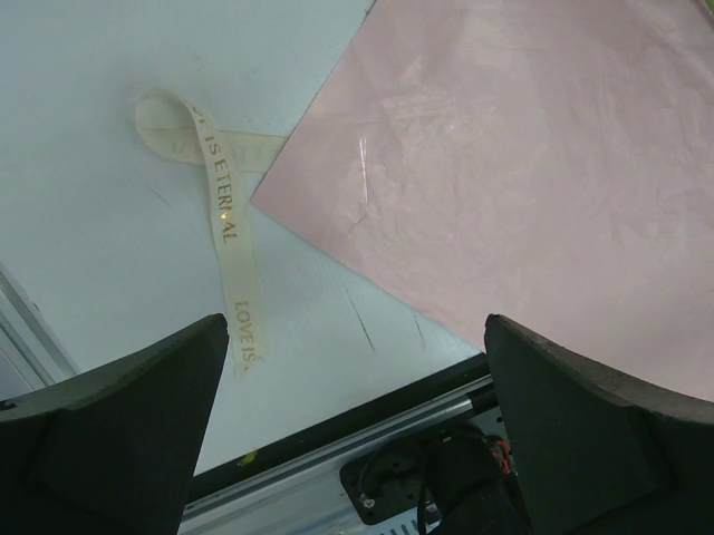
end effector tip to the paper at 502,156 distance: 223 mm
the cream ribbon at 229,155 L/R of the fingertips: left
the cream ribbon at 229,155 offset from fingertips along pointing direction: 161 mm
